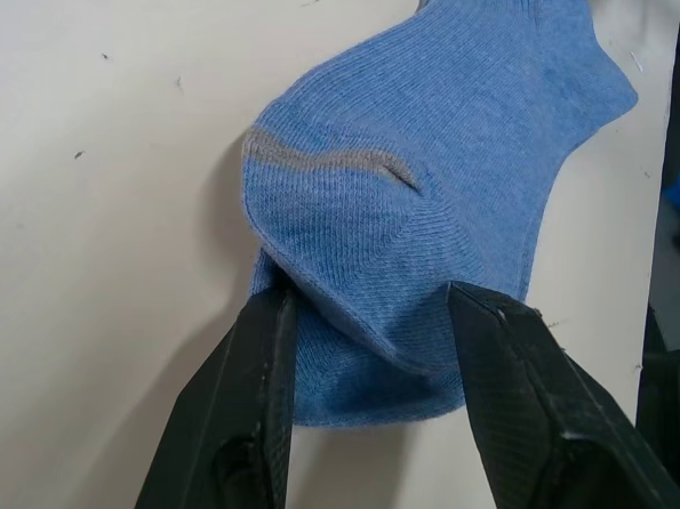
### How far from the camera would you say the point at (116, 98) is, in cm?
Depth: 10.7 cm.

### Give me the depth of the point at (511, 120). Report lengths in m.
0.157 m from the camera.

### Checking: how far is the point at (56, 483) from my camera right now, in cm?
Close to 7.5 cm.

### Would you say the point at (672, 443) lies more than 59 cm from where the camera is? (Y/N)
N

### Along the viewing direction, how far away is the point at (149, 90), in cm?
That's 11.2 cm.

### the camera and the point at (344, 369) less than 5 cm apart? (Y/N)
N

